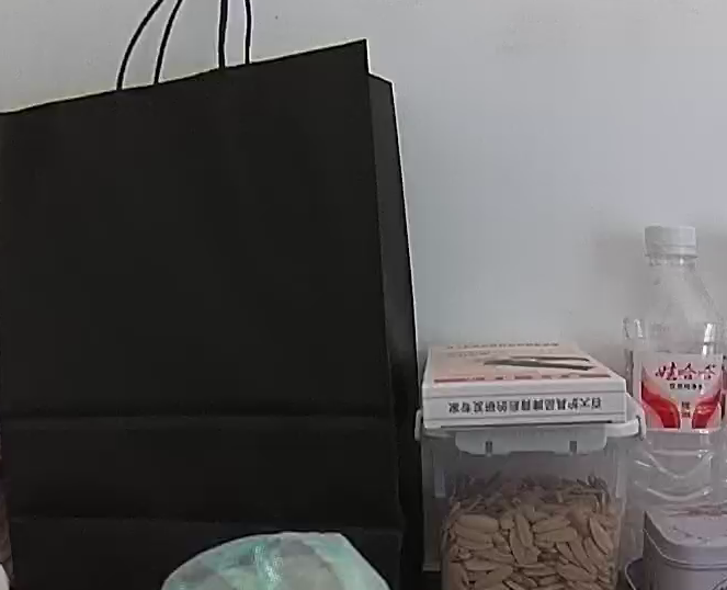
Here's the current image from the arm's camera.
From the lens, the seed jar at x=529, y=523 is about 409 mm away.
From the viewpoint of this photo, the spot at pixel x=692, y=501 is 455 mm away.
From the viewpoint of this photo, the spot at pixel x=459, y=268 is 537 mm away.
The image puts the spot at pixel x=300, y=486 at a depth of 441 mm.
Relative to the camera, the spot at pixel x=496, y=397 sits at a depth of 376 mm.
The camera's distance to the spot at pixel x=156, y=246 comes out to 461 mm.
